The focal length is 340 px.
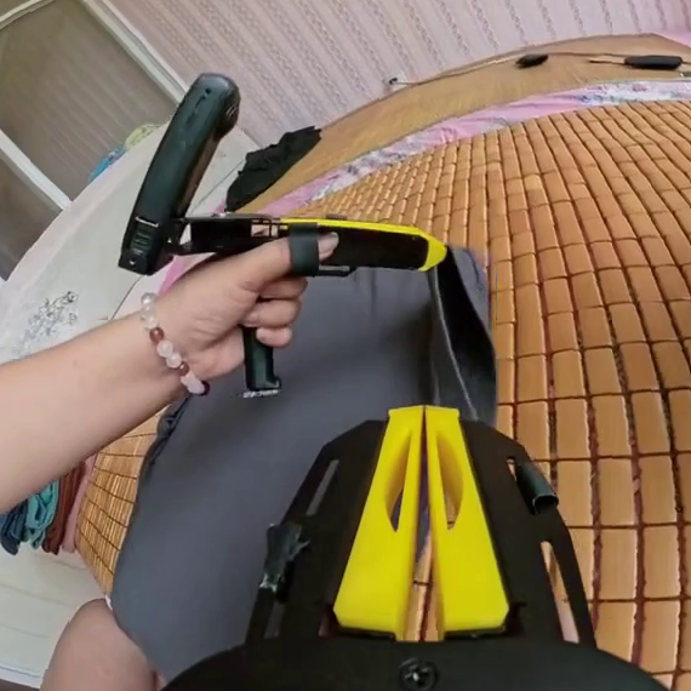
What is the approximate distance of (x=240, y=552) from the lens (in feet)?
0.912

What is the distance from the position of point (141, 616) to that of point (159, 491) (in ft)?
0.582

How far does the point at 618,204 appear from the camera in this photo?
0.886 ft

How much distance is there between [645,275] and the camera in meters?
0.205

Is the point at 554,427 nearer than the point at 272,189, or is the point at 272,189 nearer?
the point at 554,427

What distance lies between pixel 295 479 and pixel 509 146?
0.564m

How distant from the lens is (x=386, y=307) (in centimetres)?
36.8

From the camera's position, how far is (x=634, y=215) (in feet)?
0.813

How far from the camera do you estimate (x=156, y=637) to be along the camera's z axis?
281 millimetres

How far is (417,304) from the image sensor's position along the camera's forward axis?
34.1cm

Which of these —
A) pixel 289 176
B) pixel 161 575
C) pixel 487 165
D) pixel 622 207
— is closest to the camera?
pixel 622 207

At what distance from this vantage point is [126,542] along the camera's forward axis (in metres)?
0.424

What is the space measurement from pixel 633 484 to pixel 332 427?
0.243m

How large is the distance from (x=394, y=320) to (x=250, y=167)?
1.503 metres

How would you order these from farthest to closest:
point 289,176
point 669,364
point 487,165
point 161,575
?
point 289,176
point 487,165
point 161,575
point 669,364

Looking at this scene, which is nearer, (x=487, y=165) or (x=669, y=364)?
(x=669, y=364)

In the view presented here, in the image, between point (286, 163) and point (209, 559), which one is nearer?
point (209, 559)

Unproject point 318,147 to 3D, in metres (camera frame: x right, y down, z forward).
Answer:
(-0.140, -0.823, 1.328)

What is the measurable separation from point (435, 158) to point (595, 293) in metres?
0.454

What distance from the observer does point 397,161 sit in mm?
671

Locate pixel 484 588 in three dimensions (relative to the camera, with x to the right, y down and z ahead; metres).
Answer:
(0.025, 0.046, 0.050)

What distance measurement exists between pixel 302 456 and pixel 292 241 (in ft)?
0.635

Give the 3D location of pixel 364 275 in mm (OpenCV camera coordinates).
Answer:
(22, -89, 436)
